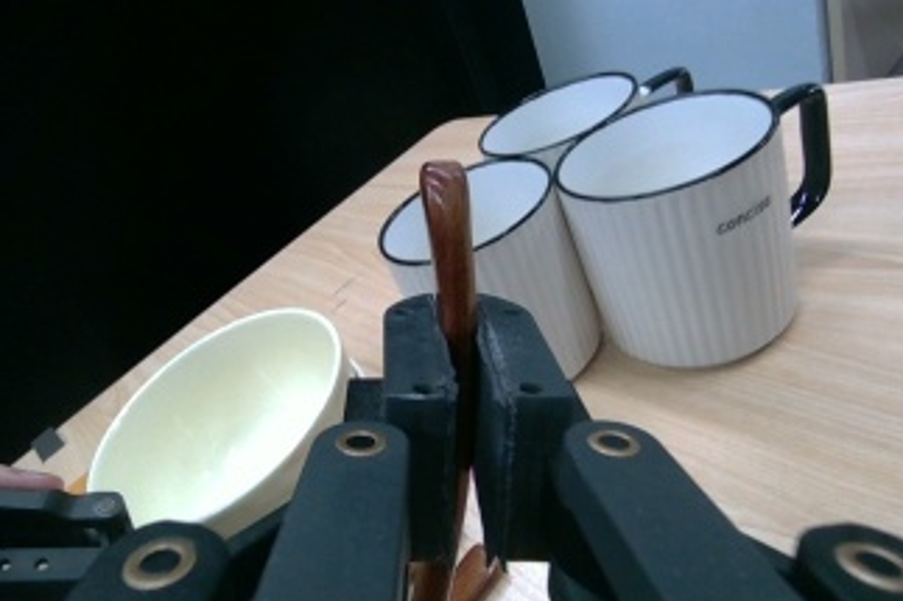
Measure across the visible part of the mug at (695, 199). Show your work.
Physical size ≈ 12.1 cm
Edges: (689, 92), (706, 365)
Size in pixels = √((706 − 689)² + (365 − 92)²) = 274 px
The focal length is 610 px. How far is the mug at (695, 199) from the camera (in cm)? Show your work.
Distance from the camera = focal length × physical size / size in pixels = 610 × 12.1 / 274 = 26.9 cm
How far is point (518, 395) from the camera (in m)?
0.08
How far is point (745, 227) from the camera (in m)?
0.23
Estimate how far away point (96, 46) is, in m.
1.18
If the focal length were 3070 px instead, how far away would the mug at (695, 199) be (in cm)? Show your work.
Distance from the camera = focal length × physical size / size in pixels = 3070 × 12.1 / 274 = 135.6 cm
